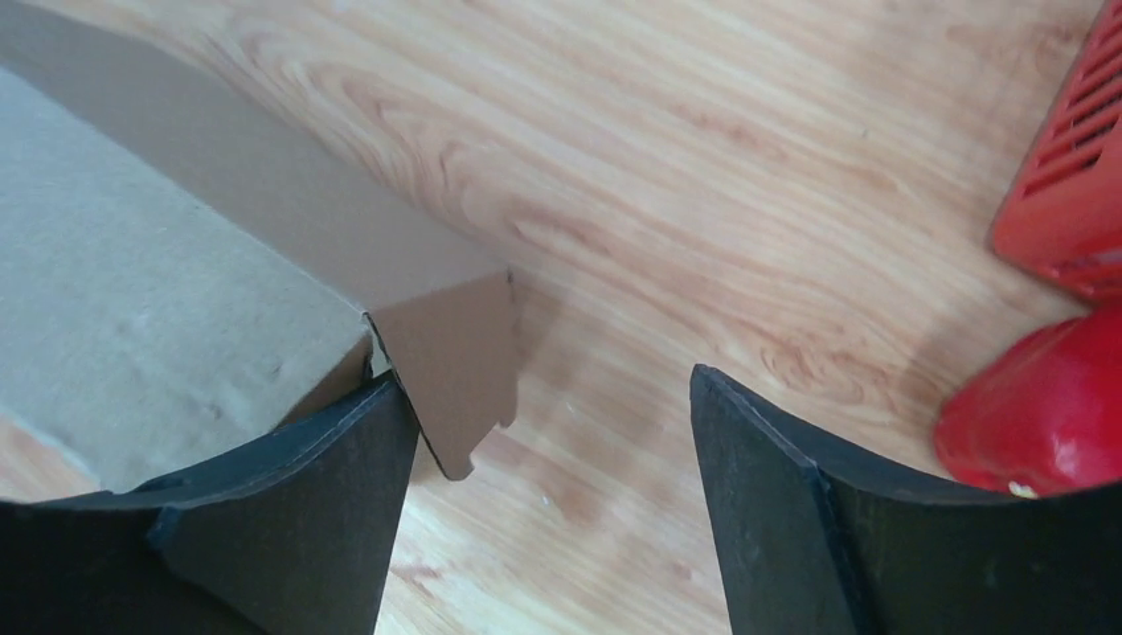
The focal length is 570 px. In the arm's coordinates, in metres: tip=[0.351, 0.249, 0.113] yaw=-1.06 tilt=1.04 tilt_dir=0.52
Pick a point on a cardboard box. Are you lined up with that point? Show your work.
Cardboard box: at (224, 271)
Where the gripper would land if lowered straight down: (550, 391)
Offset right in the image ≈ -0.069 m
Offset up in the image ≈ 0.025 m
Image right, in the arm's axes = (cos(yaw), sin(yaw)) = (cos(-1.06), sin(-1.06)) = (0.489, -0.872)
Image up, in the arm's axes = (-sin(yaw), cos(yaw)) = (0.872, 0.489)
Move = offset right * image right + offset up * image up = -0.069 * (0.489, -0.872) + 0.025 * (0.872, 0.489) = (-0.012, 0.072) m
Goal = tip + move = (0.351, 0.249) + (-0.012, 0.072) = (0.339, 0.321) m
Distance to move = sqrt((-0.012)^2 + 0.072^2) = 0.073 m
Lined up (within 0.02 m)? 0.073 >= 0.02, so no
